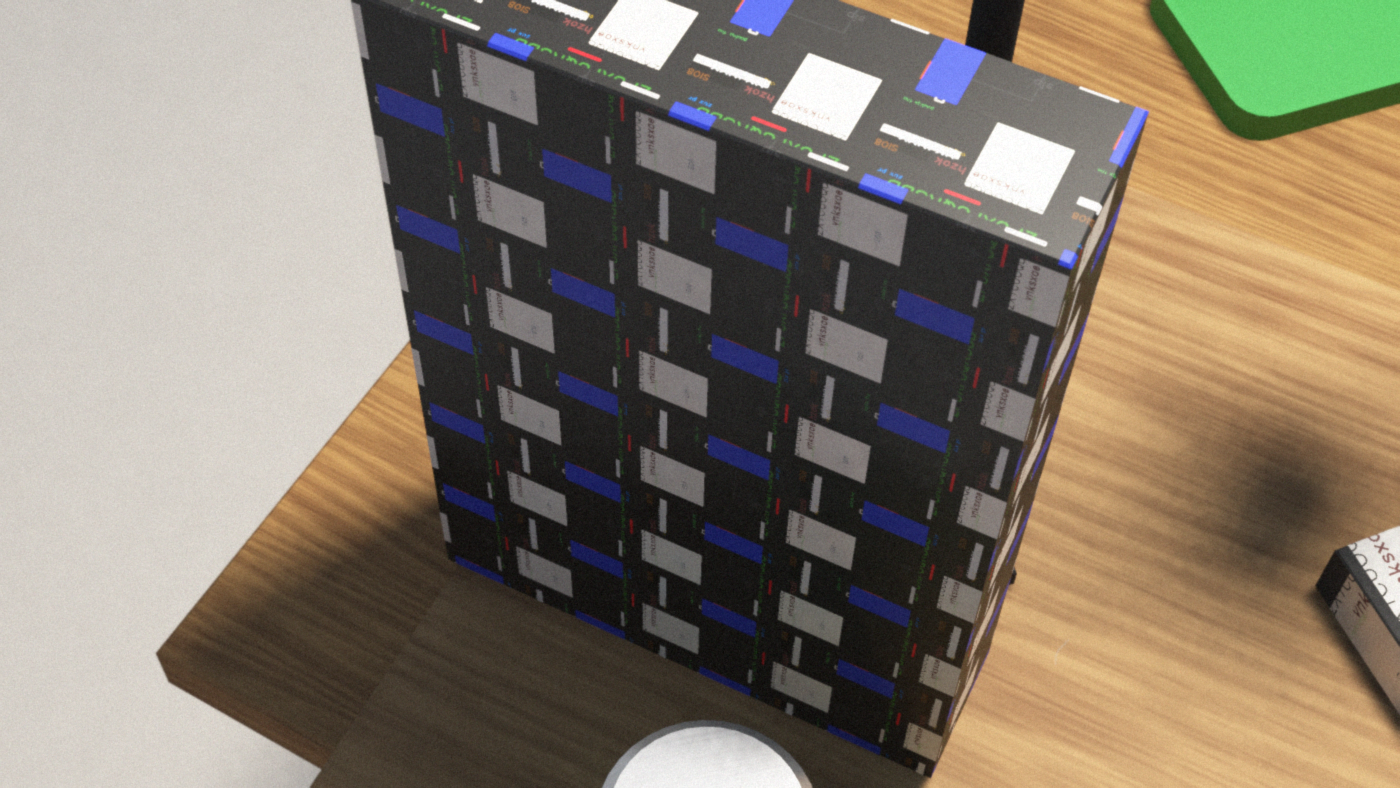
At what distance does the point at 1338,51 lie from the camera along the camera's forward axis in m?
0.925

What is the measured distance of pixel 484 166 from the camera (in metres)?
0.554

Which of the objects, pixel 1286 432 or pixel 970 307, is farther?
pixel 1286 432

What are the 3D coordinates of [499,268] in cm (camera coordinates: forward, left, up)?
(59.1, 5.9, 3.7)

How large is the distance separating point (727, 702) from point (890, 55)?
0.992 feet

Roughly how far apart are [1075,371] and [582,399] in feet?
0.896

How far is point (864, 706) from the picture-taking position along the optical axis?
70.0cm

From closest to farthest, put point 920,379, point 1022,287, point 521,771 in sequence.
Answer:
point 1022,287
point 920,379
point 521,771

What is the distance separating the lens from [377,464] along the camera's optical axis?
794mm

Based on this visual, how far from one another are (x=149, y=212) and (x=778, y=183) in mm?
1465

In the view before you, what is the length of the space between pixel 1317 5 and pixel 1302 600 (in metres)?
0.321

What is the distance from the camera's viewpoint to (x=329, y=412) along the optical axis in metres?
1.740

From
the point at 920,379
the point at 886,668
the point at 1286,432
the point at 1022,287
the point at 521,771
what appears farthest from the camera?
the point at 1286,432

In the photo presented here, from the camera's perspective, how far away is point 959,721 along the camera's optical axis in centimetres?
73.3

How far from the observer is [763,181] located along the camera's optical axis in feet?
1.650

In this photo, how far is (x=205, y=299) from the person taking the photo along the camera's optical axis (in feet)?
5.927

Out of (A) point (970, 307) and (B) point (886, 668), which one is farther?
(B) point (886, 668)

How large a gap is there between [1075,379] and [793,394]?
0.280 meters

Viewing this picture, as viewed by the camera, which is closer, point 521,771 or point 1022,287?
point 1022,287

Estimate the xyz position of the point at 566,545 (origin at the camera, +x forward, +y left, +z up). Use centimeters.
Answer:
(71.1, 4.7, -5.4)

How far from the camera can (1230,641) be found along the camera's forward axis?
754 millimetres

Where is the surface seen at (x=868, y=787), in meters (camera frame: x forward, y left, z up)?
(0.718, -0.060, -0.141)

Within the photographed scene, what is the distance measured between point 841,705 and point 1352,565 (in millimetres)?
199
